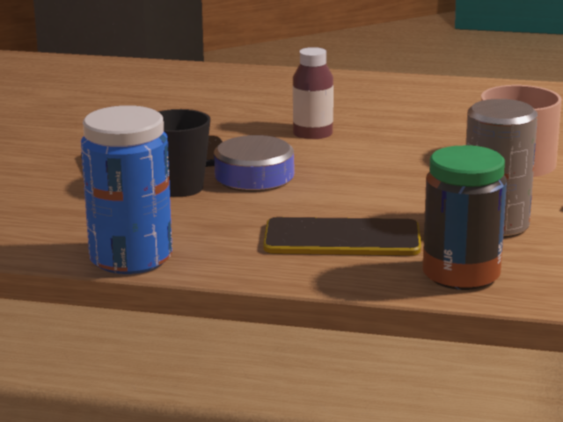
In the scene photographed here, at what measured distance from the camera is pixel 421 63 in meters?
4.01

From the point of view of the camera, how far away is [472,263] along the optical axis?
1172 millimetres

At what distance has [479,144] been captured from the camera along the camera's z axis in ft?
4.12

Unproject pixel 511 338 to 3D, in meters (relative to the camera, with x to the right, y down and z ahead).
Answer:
(0.198, 0.109, 1.148)

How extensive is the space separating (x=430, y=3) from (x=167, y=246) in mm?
3396

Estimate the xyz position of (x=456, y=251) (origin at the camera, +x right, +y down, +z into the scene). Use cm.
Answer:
(15.3, 3.6, 116.9)

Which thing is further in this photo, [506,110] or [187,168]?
[187,168]

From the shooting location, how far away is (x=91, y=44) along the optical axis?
338.5 centimetres

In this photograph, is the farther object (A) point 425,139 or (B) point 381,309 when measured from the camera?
(A) point 425,139

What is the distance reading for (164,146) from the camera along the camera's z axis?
1197 millimetres

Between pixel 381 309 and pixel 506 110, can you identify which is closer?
pixel 381 309

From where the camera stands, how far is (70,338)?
246.5 cm

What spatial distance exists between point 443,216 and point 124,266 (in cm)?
29.2

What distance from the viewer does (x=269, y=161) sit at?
139.0 centimetres

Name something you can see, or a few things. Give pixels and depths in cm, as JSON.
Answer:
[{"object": "bottle", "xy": [312, 96], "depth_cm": 152.3}, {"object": "jar", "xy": [127, 189], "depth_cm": 118.4}]

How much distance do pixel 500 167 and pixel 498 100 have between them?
153 millimetres

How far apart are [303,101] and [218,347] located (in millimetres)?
987

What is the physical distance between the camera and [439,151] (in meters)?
1.18
